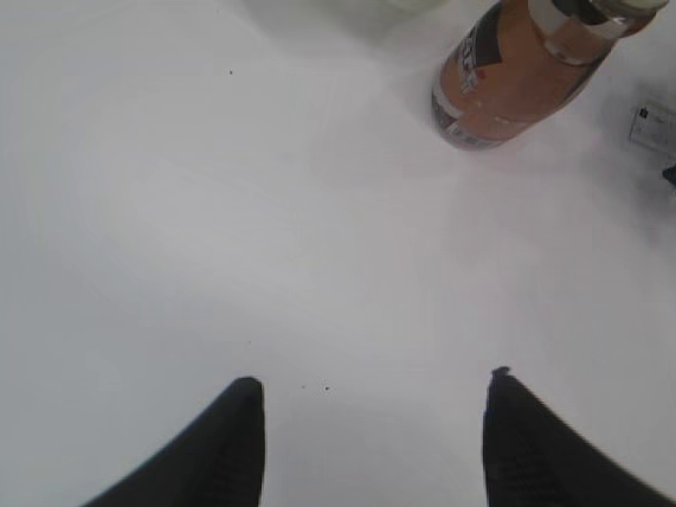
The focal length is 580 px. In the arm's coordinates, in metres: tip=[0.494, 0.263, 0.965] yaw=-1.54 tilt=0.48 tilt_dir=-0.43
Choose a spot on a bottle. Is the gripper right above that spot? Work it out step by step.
Bottle: at (532, 53)
Where the gripper would land: (289, 344)
Offset right in the image ~ 0.087 m
Offset up in the image ~ 0.123 m
Image right, in the arm's axes = (cos(yaw), sin(yaw)) = (cos(-1.54), sin(-1.54)) = (0.031, -1.000)
Image up, in the arm's axes = (-sin(yaw), cos(yaw)) = (1.000, 0.031)
Move = offset right * image right + offset up * image up = 0.087 * (0.031, -1.000) + 0.123 * (1.000, 0.031) = (0.126, -0.083) m
Goal = tip + move = (0.494, 0.263) + (0.126, -0.083) = (0.620, 0.180) m
Length of the move = sqrt(0.126**2 + (-0.083)**2) = 0.151 m
Lined up (within 0.02 m)? 0.151 >= 0.02, so no
